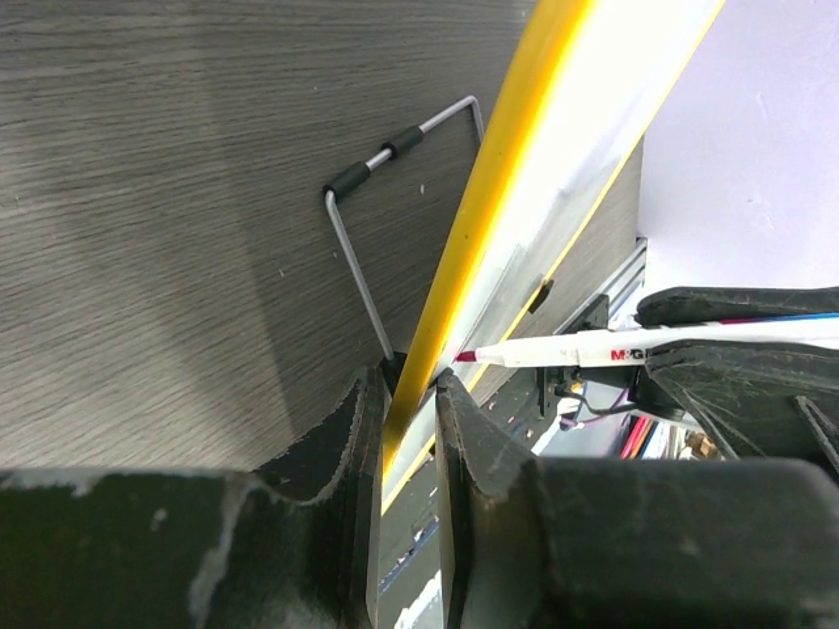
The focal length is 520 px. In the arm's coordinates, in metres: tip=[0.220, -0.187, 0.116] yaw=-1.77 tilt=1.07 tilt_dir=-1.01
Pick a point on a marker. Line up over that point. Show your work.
Marker: pixel (598, 347)
Going straight down, the gripper lands at: (207, 327)
Offset right in the picture ≈ 0.023 m
Offset up in the picture ≈ 0.013 m, after correcting for the viewing angle (in raw pixels, the point is below the landing spot)
Picture right, in the arm's axes = (cos(yaw), sin(yaw)) = (cos(-1.77), sin(-1.77)) = (-0.198, -0.980)
Picture up, in the arm's axes = (-sin(yaw), cos(yaw)) = (0.980, -0.198)
Move = offset right × picture right + offset up × picture up = 0.023 × (-0.198, -0.980) + 0.013 × (0.980, -0.198) = (0.008, -0.025) m
Goal = tip + move = (0.220, -0.187) + (0.008, -0.025) = (0.228, -0.212) m
Distance to move = √(0.008² + (-0.025)²) = 0.026 m
Already lined up (within 0.02 m)? 0.026 ≥ 0.02, so no
